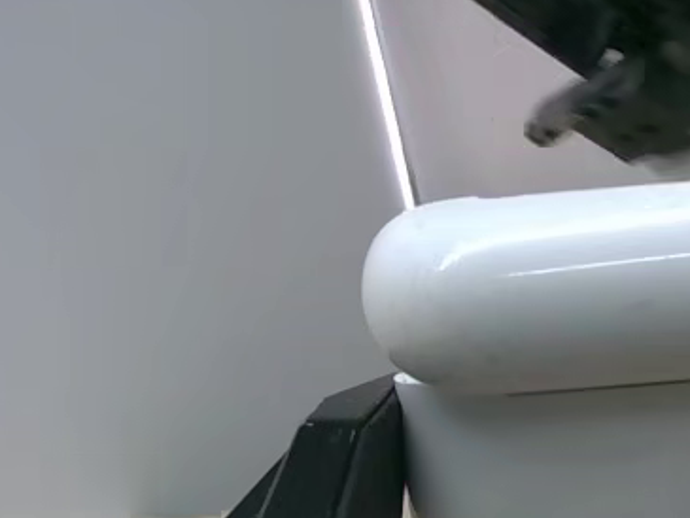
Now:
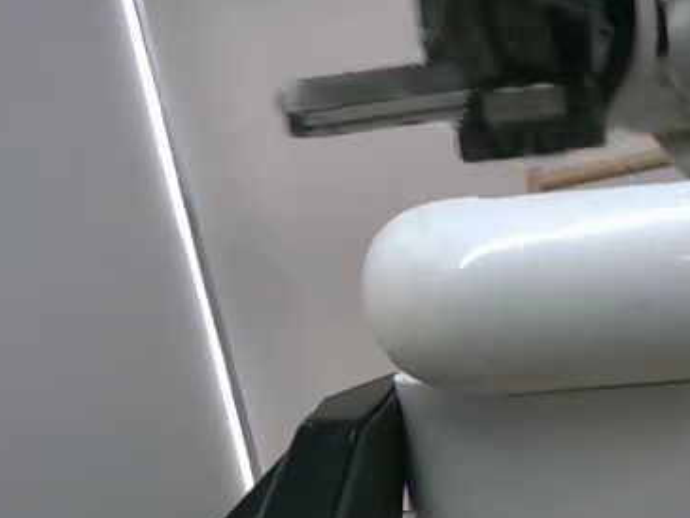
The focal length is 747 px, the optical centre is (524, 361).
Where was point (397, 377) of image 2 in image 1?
on the gripper
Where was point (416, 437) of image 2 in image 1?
on the gripper
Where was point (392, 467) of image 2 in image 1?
on the gripper
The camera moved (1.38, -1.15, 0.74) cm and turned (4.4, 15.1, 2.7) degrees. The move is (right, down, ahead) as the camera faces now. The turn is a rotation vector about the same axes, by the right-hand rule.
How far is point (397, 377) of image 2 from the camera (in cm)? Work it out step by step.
In image 1: it moves with the camera, so can't triangulate
Depth by eye ≈ 9.4 cm
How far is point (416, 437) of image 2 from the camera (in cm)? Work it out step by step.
In image 1: it moves with the camera, so can't triangulate
Depth by eye ≈ 9.2 cm
